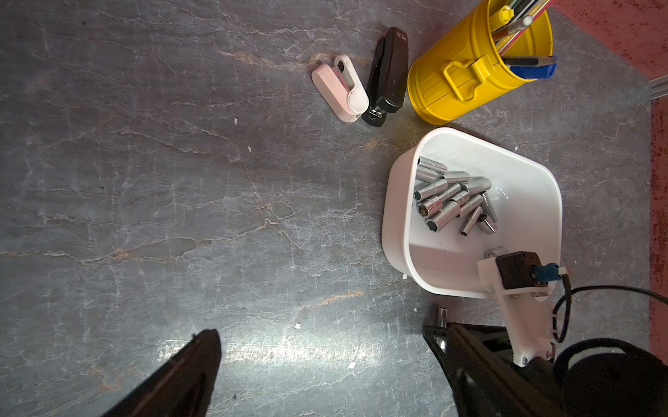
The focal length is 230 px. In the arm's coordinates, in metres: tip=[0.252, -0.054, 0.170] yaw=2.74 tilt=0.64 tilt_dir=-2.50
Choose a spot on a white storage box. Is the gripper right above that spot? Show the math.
White storage box: pixel (395, 202)
Spot straight below the gripper: (278, 270)
Gap right in the image ≈ 0.121 m
Gap up in the image ≈ 0.066 m
Image right, in the arm's axes = (cos(yaw), sin(yaw)) = (cos(2.74), sin(2.74)) = (-0.920, 0.391)
Image up, in the arm's axes = (-sin(yaw), cos(yaw)) = (-0.391, -0.920)
Move = gap right * image right + gap up * image up = 0.121 * (-0.920, 0.391) + 0.066 * (-0.391, -0.920) = (-0.137, -0.013) m
Target = tip + move = (0.252, -0.054) + (-0.137, -0.013) = (0.115, -0.067) m
Length of the move = sqrt((-0.137)^2 + (-0.013)^2) = 0.138 m
Lined up (within 0.02 m)? 0.138 >= 0.02, so no
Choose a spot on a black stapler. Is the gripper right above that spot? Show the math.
Black stapler: pixel (388, 75)
Spot straight below the gripper: (278, 270)
Gap right in the image ≈ 0.112 m
Gap up in the image ≈ 0.197 m
Image right, in the arm's axes = (cos(yaw), sin(yaw)) = (cos(2.74), sin(2.74)) = (-0.920, 0.391)
Image up, in the arm's axes = (-sin(yaw), cos(yaw)) = (-0.391, -0.920)
Move = gap right * image right + gap up * image up = 0.112 * (-0.920, 0.391) + 0.197 * (-0.391, -0.920) = (-0.180, -0.137) m
Target = tip + move = (0.252, -0.054) + (-0.180, -0.137) = (0.072, -0.191) m
Length of the move = sqrt((-0.180)^2 + (-0.137)^2) = 0.226 m
Lined up (within 0.02 m)? 0.226 >= 0.02, so no
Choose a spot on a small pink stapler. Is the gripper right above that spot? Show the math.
Small pink stapler: pixel (340, 91)
Spot straight below the gripper: (278, 270)
Gap right in the image ≈ 0.062 m
Gap up in the image ≈ 0.182 m
Image right, in the arm's axes = (cos(yaw), sin(yaw)) = (cos(2.74), sin(2.74)) = (-0.920, 0.391)
Image up, in the arm's axes = (-sin(yaw), cos(yaw)) = (-0.391, -0.920)
Move = gap right * image right + gap up * image up = 0.062 * (-0.920, 0.391) + 0.182 * (-0.391, -0.920) = (-0.128, -0.143) m
Target = tip + move = (0.252, -0.054) + (-0.128, -0.143) = (0.124, -0.197) m
Length of the move = sqrt((-0.128)^2 + (-0.143)^2) = 0.192 m
Lined up (within 0.02 m)? 0.192 >= 0.02, so no
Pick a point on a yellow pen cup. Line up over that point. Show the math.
Yellow pen cup: pixel (463, 79)
Spot straight below the gripper: (278, 270)
Gap right in the image ≈ 0.182 m
Gap up in the image ≈ 0.188 m
Image right, in the arm's axes = (cos(yaw), sin(yaw)) = (cos(2.74), sin(2.74)) = (-0.920, 0.391)
Image up, in the arm's axes = (-sin(yaw), cos(yaw)) = (-0.391, -0.920)
Move = gap right * image right + gap up * image up = 0.182 * (-0.920, 0.391) + 0.188 * (-0.391, -0.920) = (-0.241, -0.102) m
Target = tip + move = (0.252, -0.054) + (-0.241, -0.102) = (0.011, -0.156) m
Length of the move = sqrt((-0.241)^2 + (-0.102)^2) = 0.262 m
Lined up before moving (within 0.02 m)? 0.262 >= 0.02, so no
